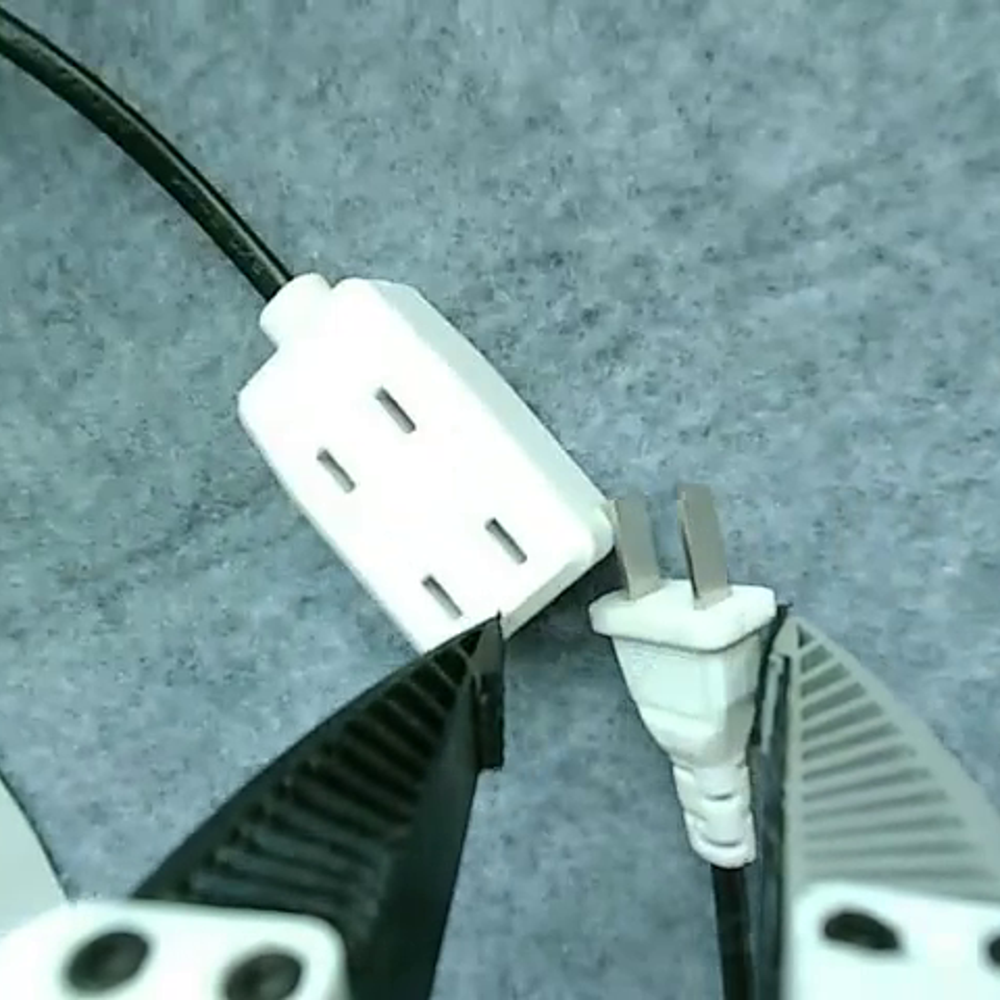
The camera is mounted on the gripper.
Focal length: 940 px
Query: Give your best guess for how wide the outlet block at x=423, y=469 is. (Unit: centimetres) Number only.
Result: 3.3
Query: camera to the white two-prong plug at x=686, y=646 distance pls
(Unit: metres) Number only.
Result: 0.117
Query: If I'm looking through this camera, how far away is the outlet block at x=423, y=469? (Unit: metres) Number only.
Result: 0.125
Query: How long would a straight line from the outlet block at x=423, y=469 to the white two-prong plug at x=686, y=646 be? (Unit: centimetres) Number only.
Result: 4.1
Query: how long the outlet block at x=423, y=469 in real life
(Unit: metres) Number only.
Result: 0.057
